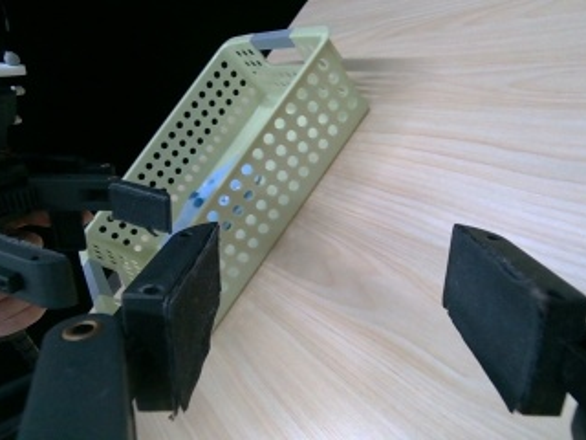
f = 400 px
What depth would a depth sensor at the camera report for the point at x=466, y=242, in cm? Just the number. 8.9
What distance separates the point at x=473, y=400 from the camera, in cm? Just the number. 19.6
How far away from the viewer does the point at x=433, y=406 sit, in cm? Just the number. 20.6
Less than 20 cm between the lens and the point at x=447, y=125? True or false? false
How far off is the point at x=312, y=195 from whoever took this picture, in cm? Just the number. 36.0
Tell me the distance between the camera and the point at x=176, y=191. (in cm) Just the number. 49.2
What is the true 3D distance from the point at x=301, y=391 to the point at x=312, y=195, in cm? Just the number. 16.7
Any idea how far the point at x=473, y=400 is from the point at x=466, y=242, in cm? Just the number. 14.5
